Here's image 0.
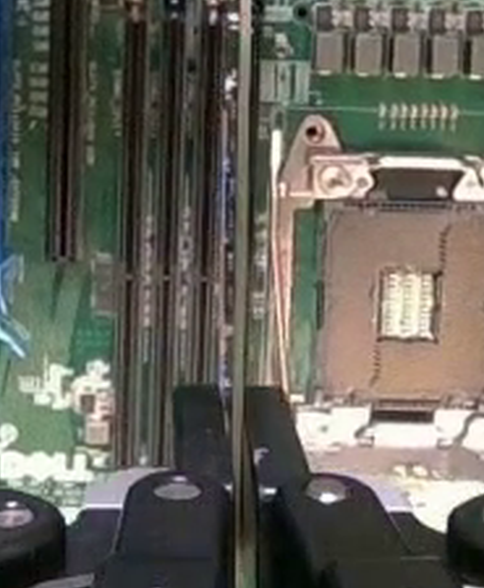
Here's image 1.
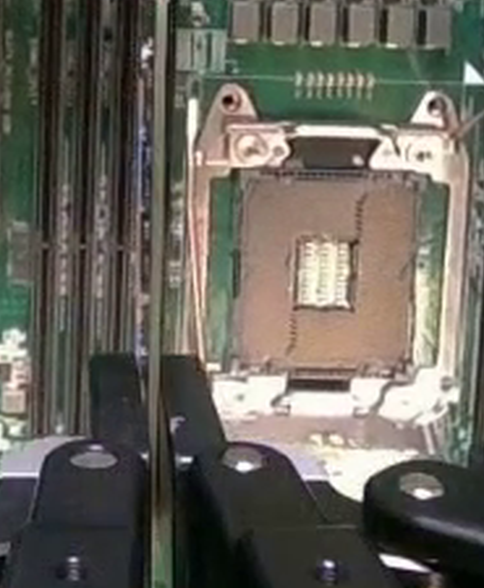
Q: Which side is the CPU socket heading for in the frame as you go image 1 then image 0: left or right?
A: Right.
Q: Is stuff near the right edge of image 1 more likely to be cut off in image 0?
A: Yes.
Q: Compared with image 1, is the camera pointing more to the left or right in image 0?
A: Left.
